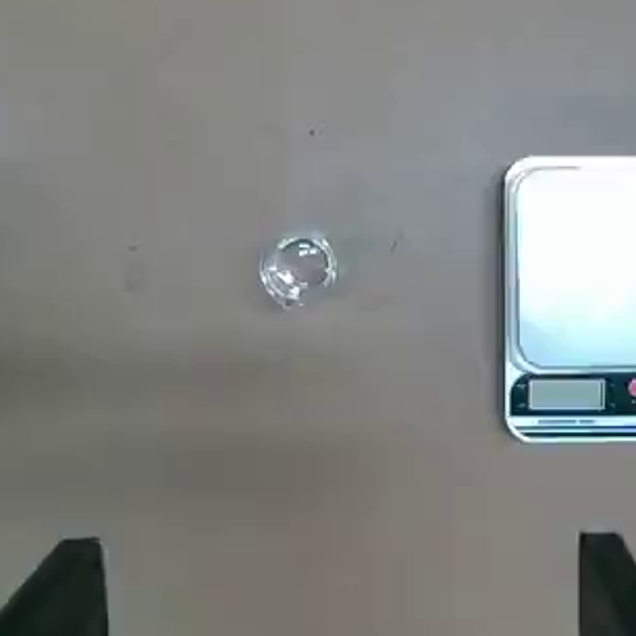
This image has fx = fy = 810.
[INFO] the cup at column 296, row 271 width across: 5.6 cm
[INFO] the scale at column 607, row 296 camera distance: 56.0 cm
